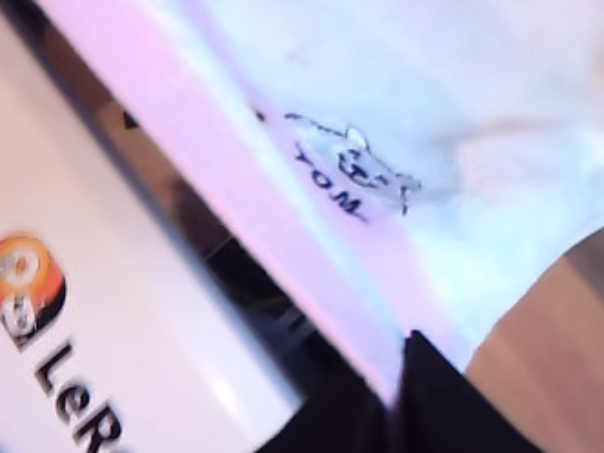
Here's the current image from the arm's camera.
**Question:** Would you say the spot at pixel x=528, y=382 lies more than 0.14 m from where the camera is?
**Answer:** yep

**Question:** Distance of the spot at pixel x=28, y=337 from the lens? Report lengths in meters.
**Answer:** 0.363

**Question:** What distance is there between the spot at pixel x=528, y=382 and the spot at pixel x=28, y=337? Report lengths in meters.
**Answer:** 0.208

